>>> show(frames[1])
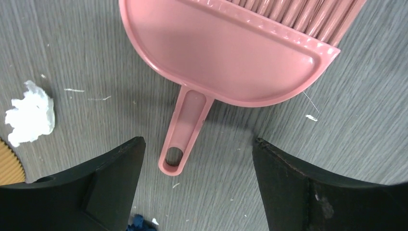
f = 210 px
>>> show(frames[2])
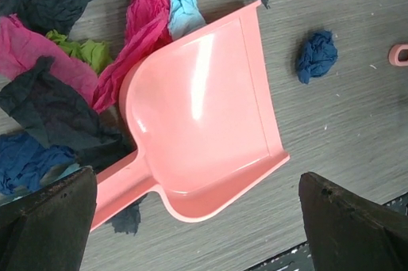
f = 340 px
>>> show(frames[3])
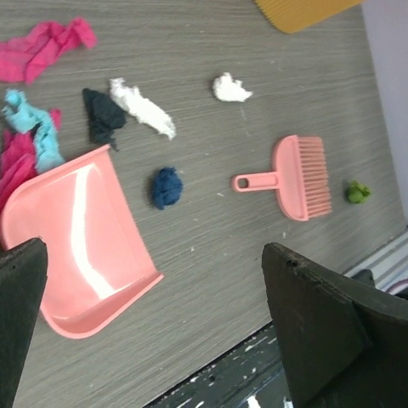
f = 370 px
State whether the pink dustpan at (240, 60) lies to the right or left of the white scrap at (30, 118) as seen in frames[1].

right

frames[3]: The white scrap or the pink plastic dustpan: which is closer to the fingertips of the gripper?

the pink plastic dustpan

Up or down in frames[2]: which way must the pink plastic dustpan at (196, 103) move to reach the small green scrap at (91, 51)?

up

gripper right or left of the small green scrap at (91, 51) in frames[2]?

right

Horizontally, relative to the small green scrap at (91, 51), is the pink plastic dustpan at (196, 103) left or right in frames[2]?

right

